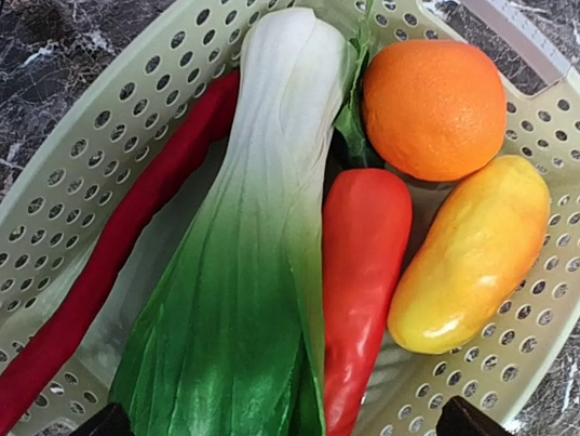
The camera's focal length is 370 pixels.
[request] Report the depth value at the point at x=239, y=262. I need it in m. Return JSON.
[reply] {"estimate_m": 0.133}
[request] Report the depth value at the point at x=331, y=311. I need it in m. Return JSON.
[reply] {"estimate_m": 0.161}
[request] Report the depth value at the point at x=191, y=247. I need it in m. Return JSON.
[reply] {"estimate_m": 0.137}
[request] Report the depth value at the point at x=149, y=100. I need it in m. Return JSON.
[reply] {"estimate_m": 0.151}
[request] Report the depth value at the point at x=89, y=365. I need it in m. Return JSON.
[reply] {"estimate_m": 0.183}
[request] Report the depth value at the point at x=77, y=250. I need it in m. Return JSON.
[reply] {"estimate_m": 0.178}
